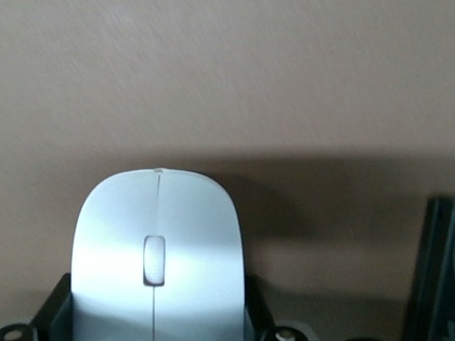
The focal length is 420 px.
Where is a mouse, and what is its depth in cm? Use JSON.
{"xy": [158, 267], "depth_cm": 13.4}
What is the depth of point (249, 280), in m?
0.148
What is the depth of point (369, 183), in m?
0.149
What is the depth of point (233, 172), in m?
0.153
